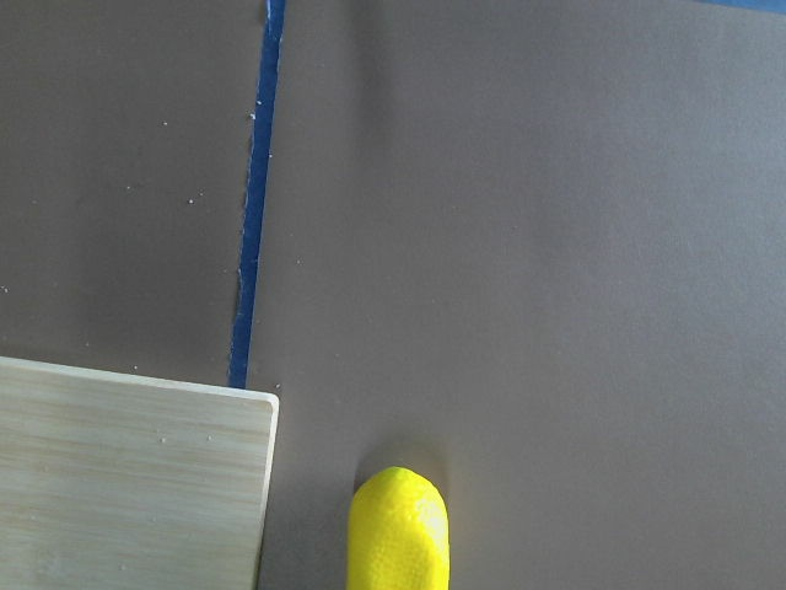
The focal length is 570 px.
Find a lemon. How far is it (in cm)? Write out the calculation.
Pixel: (399, 552)
Edge pixels: (349, 528), (447, 528)
Apparent span = 447 - 349 = 98 px
Real span: about 5.0 cm
Depth = focal length * real span / apparent span = 570 * 5.0 / 98 = 29.1 cm
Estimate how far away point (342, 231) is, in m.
0.310
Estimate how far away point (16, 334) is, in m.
0.308
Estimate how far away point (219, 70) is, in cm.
30.4
